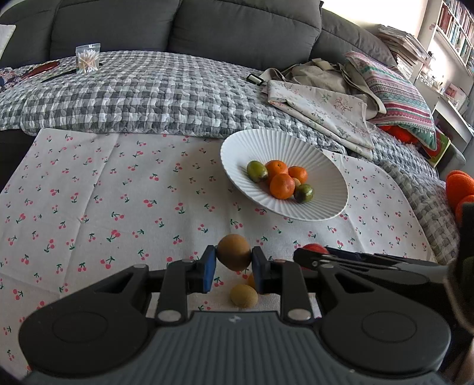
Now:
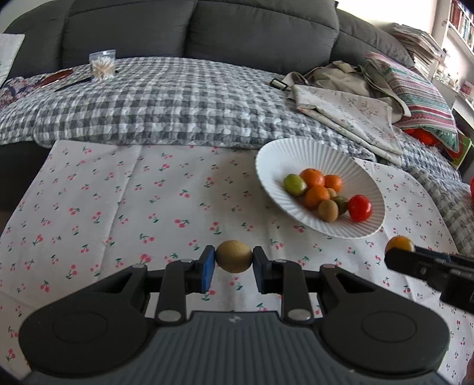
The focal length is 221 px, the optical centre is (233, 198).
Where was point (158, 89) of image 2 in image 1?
[137, 82]
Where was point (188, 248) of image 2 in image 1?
[154, 225]
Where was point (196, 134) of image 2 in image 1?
[169, 124]
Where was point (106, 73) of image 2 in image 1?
[90, 66]
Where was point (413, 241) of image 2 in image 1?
[379, 230]
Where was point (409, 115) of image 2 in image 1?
[385, 111]
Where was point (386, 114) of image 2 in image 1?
[361, 110]
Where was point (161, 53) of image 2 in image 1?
[144, 47]
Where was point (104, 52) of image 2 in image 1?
[90, 46]
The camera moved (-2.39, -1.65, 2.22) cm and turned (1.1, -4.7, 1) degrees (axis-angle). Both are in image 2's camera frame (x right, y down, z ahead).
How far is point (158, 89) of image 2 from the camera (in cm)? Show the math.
Same point in image 1: (137, 82)
Lens distortion: too large to triangulate
Depth by eye ~ 37.2 cm
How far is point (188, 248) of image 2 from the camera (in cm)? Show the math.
Same point in image 1: (154, 225)
Lens distortion: too large to triangulate
Depth by eye ~ 23.8 cm
